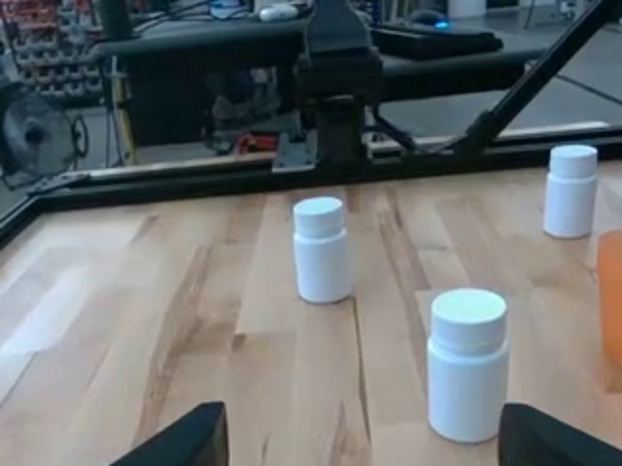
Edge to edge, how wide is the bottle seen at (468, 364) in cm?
3.8
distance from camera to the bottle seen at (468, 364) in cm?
30.3
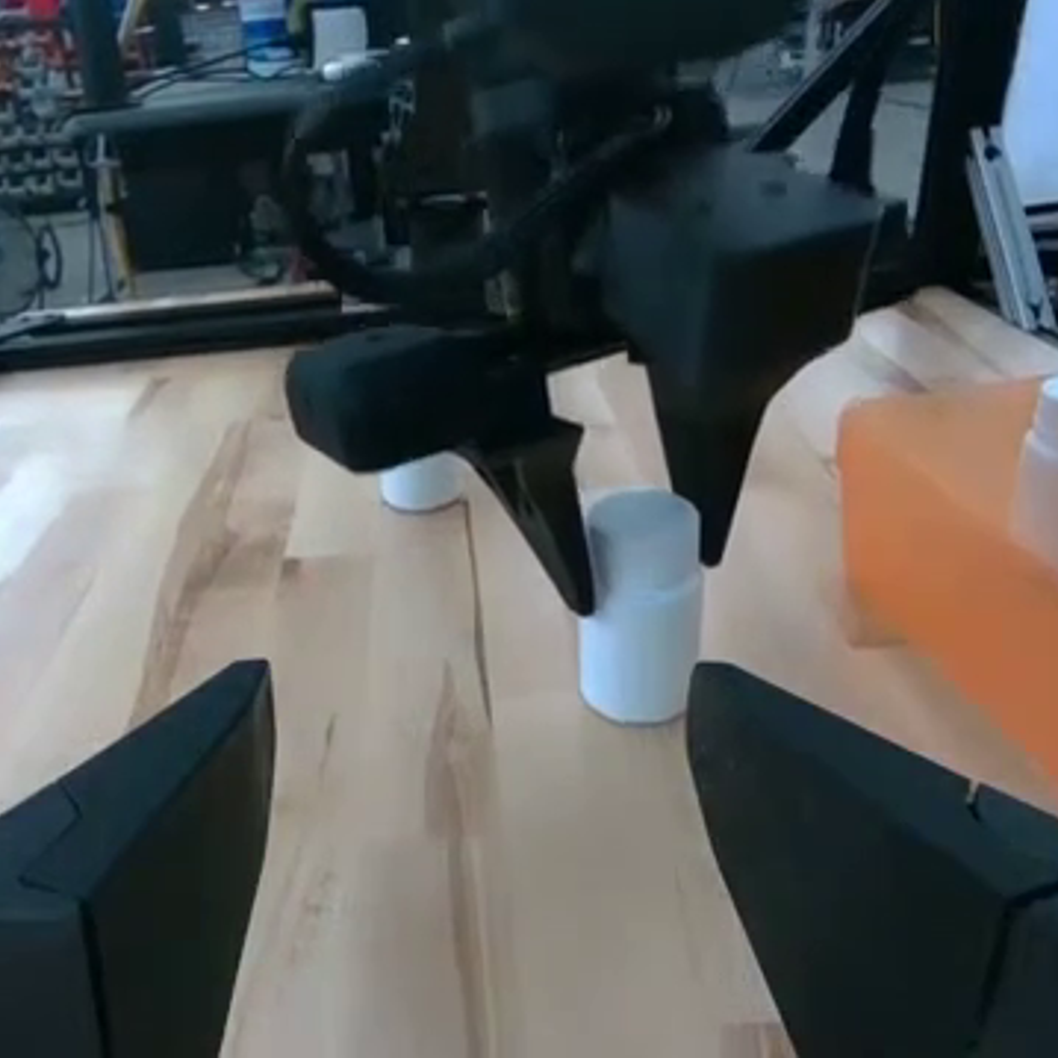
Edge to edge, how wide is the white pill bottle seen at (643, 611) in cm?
3.4
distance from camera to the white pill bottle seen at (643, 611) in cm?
30.4
